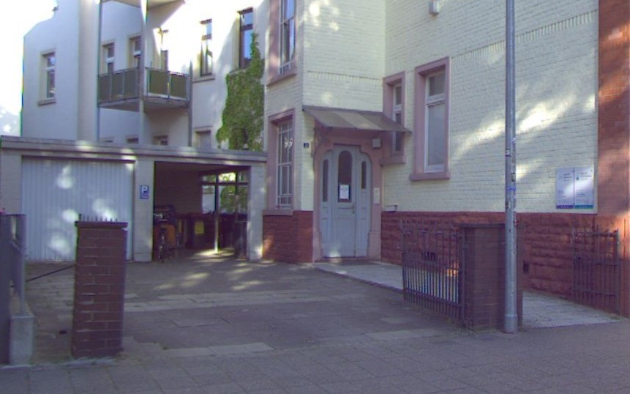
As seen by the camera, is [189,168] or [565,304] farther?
[189,168]

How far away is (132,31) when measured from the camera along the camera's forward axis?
30844 millimetres

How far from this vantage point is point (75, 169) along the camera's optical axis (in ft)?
53.9

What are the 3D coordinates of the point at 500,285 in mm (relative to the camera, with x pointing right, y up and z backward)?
(2270, -1045, -8624)

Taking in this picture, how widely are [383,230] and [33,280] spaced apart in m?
7.36

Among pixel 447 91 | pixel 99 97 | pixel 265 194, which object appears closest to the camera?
pixel 447 91

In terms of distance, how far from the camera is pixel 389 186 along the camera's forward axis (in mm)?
15953

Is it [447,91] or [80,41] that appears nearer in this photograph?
[447,91]

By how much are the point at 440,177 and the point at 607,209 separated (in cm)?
460

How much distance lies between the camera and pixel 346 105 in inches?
633

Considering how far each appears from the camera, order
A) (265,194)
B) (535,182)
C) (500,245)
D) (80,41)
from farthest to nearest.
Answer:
(80,41)
(265,194)
(535,182)
(500,245)

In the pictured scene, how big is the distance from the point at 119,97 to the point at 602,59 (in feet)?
70.6

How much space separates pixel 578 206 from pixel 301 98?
23.3ft

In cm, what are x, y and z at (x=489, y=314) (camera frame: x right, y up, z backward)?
(212, -138, -859)

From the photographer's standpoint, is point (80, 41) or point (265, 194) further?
point (80, 41)

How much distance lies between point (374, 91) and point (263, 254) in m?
4.32

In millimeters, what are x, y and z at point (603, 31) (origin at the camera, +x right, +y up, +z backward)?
(4178, 2318, -10013)

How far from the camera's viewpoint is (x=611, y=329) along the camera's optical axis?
26.1 feet

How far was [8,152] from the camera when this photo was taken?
15.7 meters

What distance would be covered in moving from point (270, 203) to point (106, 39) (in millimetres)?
18974

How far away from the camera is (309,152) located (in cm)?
1581

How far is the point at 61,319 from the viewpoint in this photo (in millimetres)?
8450

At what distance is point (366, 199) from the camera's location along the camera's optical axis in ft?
54.6
